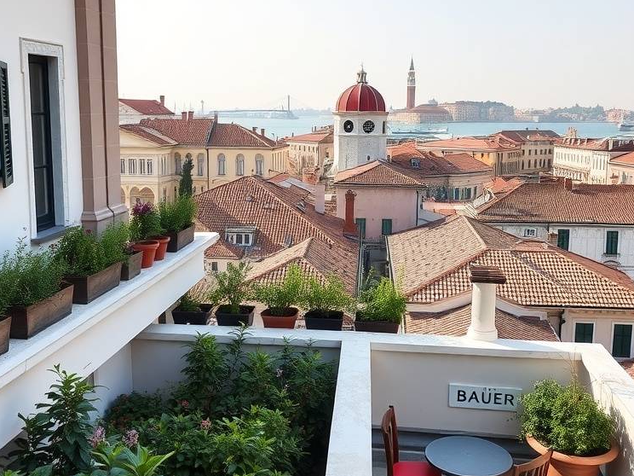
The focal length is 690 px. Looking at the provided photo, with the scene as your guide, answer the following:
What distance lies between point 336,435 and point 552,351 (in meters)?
2.61

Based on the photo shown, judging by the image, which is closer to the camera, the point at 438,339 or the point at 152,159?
the point at 438,339

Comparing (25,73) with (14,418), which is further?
(25,73)

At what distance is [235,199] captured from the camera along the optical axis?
3505 centimetres

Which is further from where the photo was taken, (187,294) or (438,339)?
(187,294)

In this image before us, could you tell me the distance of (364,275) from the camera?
31.1 meters

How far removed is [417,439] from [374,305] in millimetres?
1431

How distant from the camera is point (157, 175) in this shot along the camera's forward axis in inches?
2409

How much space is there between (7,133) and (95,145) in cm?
158

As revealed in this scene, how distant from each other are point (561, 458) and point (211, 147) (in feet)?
202

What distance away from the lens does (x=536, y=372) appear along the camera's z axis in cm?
624

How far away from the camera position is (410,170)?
5879cm

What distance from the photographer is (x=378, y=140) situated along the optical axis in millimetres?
55882

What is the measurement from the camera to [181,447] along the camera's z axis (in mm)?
4566

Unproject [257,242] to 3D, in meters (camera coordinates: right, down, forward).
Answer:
(-2.73, 0.21, 31.95)

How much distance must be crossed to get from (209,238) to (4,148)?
12.6ft

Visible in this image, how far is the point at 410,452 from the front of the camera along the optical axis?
20.7 feet

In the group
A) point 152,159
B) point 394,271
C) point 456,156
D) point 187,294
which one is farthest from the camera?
point 456,156

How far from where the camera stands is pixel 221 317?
7578mm

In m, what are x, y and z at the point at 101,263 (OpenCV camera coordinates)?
(-1.73, 0.20, 5.56)

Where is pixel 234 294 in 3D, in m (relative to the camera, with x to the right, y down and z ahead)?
(-0.92, 0.63, 7.75)

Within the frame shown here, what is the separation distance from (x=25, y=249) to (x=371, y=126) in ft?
169

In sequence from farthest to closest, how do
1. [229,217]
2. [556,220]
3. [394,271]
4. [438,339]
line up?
[556,220] > [229,217] > [394,271] > [438,339]
